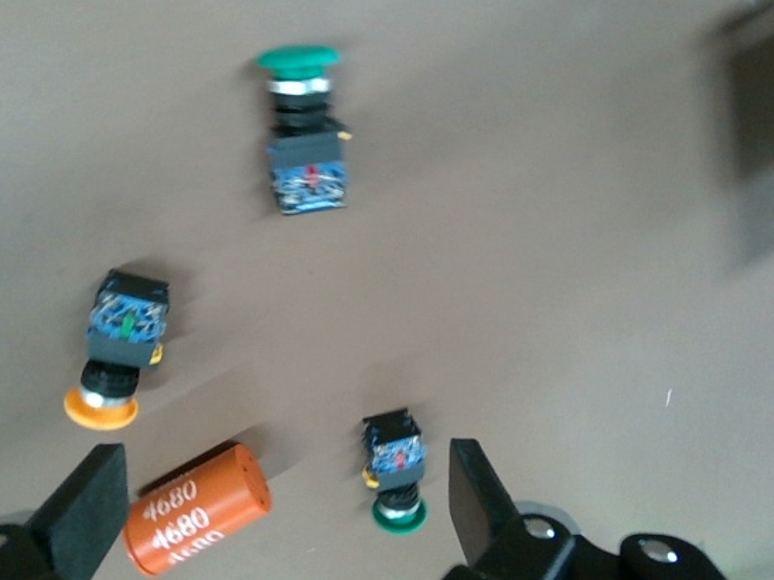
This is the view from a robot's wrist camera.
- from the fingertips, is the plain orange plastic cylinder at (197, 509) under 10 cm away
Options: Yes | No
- No
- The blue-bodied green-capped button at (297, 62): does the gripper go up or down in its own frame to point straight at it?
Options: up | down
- up
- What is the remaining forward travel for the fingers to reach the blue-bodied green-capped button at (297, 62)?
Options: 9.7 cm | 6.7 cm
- 9.7 cm
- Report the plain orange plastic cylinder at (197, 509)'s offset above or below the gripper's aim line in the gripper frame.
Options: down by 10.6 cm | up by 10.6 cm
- down by 10.6 cm
